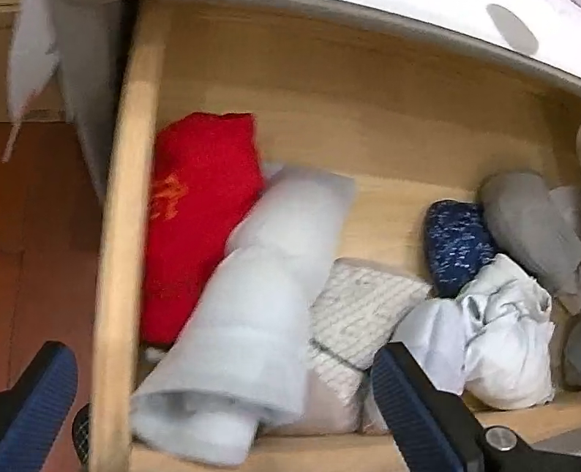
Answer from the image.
Depth-wise, the spot at pixel column 9, row 210 or the spot at pixel column 203, row 170: which comes first? the spot at pixel column 203, row 170
I need to know which of the spot at pixel column 61, row 132 and the spot at pixel column 159, row 372 is farther from the camera. the spot at pixel column 61, row 132
What's the straight distance from the spot at pixel column 36, row 390 over to the spot at pixel column 159, row 372? Roughly is fine. about 8 cm
Compared with the spot at pixel column 77, row 159, is the spot at pixel column 36, row 390 farther from the camera? True or false? false
What's the depth of the spot at pixel column 383, row 267 in this frame? Roughly is fine. about 23 cm
